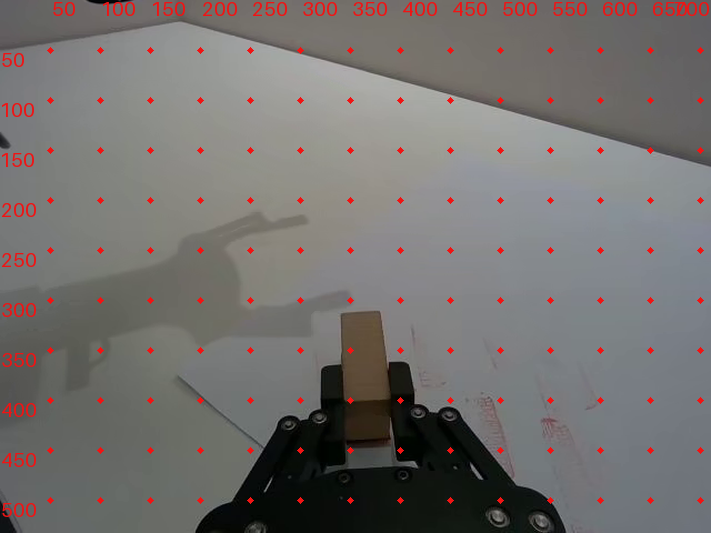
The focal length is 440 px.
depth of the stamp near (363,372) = 164 mm.
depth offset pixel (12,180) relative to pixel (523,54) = -89 mm.
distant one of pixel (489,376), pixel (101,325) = Pixel (101,325).
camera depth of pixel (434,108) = 452 mm.
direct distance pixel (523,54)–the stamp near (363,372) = 406 mm.
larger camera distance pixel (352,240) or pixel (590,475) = Pixel (352,240).
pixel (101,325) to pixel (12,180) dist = 198 mm.
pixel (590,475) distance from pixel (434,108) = 375 mm.
